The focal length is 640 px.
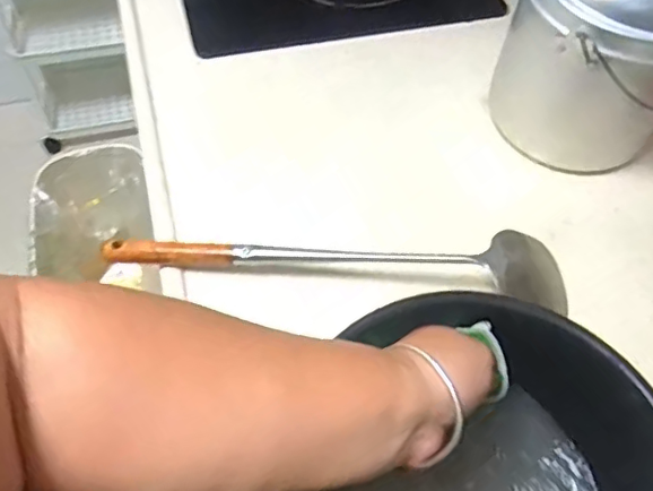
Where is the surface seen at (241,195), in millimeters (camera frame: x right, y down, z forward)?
(-98, -58, 735)

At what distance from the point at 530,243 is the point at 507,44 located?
231mm

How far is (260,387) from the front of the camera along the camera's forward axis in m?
0.28

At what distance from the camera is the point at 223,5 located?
3.821 feet

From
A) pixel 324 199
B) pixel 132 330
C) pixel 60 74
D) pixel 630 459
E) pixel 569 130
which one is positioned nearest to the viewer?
pixel 132 330

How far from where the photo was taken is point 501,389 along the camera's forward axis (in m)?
0.43

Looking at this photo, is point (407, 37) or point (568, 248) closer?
point (568, 248)

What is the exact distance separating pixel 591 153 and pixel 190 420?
0.58 m

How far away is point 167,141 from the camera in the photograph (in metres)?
0.72

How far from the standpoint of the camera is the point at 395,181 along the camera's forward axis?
766 millimetres

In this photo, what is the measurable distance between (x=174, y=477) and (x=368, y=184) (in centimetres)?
53.5

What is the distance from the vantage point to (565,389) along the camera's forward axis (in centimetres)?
48.3

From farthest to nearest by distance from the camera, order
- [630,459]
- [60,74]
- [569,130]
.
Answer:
[60,74]
[569,130]
[630,459]

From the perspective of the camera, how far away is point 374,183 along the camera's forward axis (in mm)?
768

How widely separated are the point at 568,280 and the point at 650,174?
18.7cm

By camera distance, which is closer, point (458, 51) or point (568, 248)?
point (568, 248)

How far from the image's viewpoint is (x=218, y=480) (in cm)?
28.5

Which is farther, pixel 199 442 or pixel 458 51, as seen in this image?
pixel 458 51

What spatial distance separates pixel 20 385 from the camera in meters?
0.24

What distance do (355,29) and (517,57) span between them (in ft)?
0.75

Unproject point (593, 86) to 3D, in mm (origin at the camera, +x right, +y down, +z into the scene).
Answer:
(279, -166, 667)

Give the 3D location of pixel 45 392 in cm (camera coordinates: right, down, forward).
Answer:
(-10.9, 5.7, 24.6)

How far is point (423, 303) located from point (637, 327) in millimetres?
300
